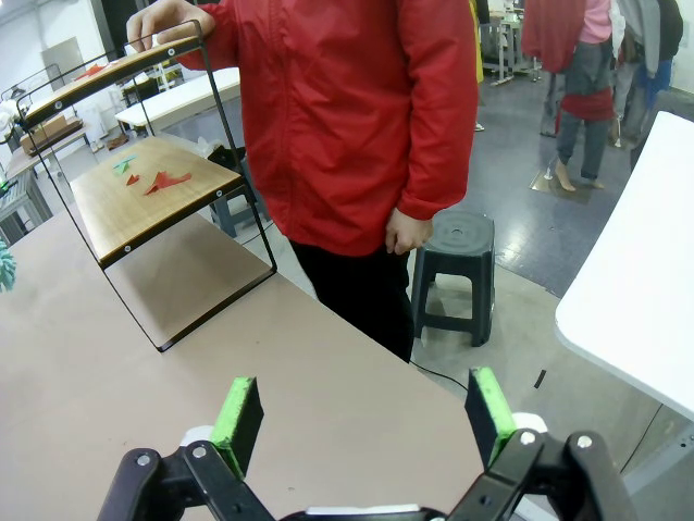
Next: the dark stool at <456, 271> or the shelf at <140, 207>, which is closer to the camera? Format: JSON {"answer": "shelf"}
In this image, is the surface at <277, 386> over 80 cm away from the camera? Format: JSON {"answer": false}
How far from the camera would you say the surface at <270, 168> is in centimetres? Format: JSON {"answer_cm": 65.1}
